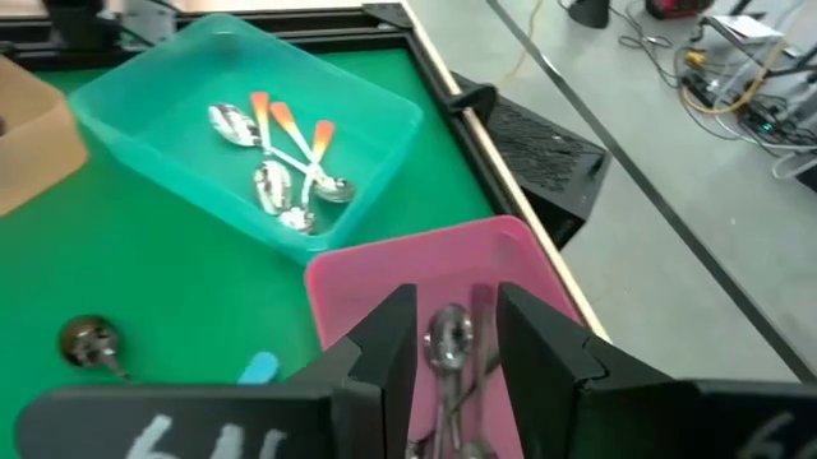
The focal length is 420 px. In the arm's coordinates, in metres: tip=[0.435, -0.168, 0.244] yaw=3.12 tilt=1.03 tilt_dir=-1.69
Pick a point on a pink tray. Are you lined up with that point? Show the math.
Pink tray: pixel (384, 276)
Spot straight below the gripper: (370, 458)
Gap right in the image ≈ -0.001 m
Gap up in the image ≈ 0.132 m
Image right, in the arm's axes = (cos(yaw), sin(yaw)) = (cos(3.12), sin(3.12)) = (-1.000, 0.022)
Image up, in the arm's axes = (-sin(yaw), cos(yaw)) = (-0.022, -1.000)
Move = gap right × image right + gap up × image up = -0.001 × (-1.000, 0.022) + 0.132 × (-0.022, -1.000) = (-0.002, -0.132) m
New position = tip + move = (0.435, -0.168) + (-0.002, -0.132) = (0.433, -0.300) m
Length of the move = √((-0.002)² + (-0.132)²) = 0.132 m
Lined up (within 0.02 m)? 0.132 ≥ 0.02, so no
